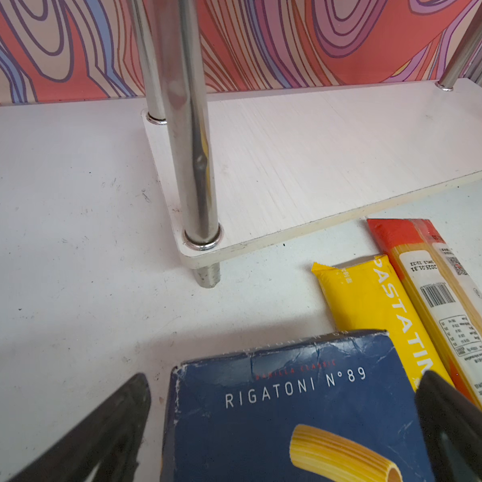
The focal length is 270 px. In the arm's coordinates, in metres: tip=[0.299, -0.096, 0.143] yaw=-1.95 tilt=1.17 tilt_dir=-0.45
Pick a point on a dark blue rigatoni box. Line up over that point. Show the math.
Dark blue rigatoni box: pixel (304, 410)
Where the gripper would land: (260, 423)
Error right in the picture ≈ 0.024 m
Error up in the picture ≈ 0.006 m
Picture right, in the arm's axes = (cos(yaw), sin(yaw)) = (cos(-1.95), sin(-1.95)) = (-0.370, -0.929)
Picture up, in the arm's axes = (-sin(yaw), cos(yaw)) = (0.929, -0.370)
Move = error right × picture right + error up × picture up = 0.024 × (-0.370, -0.929) + 0.006 × (0.929, -0.370) = (-0.003, -0.025) m
Goal = tip + move = (0.299, -0.096) + (-0.003, -0.025) = (0.296, -0.121) m
Length of the move = √((-0.003)² + (-0.025)²) = 0.025 m
Lined up already (within 0.02 m)? 0.025 ≥ 0.02, so no
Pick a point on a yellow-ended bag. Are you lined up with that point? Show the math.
Yellow-ended bag: pixel (363, 290)
Where the gripper would land: (260, 423)
Error right in the picture ≈ 0.094 m
Error up in the picture ≈ 0.102 m
Picture right, in the arm's axes = (cos(yaw), sin(yaw)) = (cos(-1.95), sin(-1.95)) = (-0.370, -0.929)
Picture up, in the arm's axes = (-sin(yaw), cos(yaw)) = (0.929, -0.370)
Move = error right × picture right + error up × picture up = 0.094 × (-0.370, -0.929) + 0.102 × (0.929, -0.370) = (0.060, -0.125) m
Goal = tip + move = (0.299, -0.096) + (0.060, -0.125) = (0.359, -0.221) m
Length of the move = √(0.060² + (-0.125)²) = 0.139 m
Lined up (within 0.02 m)? 0.139 ≥ 0.02, so no
